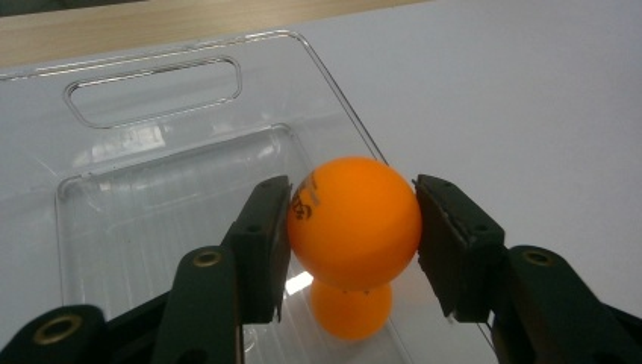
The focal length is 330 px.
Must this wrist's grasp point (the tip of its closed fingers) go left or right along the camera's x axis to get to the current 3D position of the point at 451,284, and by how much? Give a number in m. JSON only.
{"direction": "right", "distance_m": 0.020}

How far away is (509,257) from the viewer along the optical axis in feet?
0.217

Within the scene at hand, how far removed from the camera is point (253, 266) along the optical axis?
0.237ft

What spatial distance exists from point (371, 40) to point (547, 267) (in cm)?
29.1

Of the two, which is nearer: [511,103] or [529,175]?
[529,175]

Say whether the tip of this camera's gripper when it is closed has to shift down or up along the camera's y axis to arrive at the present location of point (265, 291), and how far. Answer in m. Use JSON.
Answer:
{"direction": "down", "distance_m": 0.017}

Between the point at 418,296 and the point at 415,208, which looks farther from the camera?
the point at 418,296

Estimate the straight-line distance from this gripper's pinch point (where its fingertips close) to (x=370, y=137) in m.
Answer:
0.146

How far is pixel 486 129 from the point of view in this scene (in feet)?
0.891

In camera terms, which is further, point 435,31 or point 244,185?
point 435,31

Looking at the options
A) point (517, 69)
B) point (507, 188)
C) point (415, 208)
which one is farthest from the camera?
point (517, 69)

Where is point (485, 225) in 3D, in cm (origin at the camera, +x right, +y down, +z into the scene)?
(3.6, 0.9, 7.1)

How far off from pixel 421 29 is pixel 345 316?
0.976 ft

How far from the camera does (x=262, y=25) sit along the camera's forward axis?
1.101ft

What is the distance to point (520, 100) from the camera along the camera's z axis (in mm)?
296

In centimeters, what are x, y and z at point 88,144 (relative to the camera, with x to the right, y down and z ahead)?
(-15.4, -2.5, 21.5)

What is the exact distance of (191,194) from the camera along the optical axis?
0.209 meters

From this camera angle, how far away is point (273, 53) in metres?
0.285

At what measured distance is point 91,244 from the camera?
0.187 m

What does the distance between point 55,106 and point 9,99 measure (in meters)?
0.030

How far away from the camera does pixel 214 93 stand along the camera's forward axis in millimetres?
254

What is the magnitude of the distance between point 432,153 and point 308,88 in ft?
0.367

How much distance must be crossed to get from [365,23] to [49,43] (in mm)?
288

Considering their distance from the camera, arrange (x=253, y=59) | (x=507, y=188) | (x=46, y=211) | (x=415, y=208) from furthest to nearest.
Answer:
(x=253, y=59)
(x=507, y=188)
(x=46, y=211)
(x=415, y=208)

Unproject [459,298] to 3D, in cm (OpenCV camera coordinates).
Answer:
(3.0, 2.6, 7.2)

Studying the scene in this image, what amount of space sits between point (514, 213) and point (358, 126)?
129mm

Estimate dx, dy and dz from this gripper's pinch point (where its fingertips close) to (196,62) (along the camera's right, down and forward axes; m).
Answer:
(-0.074, -0.069, 0.056)
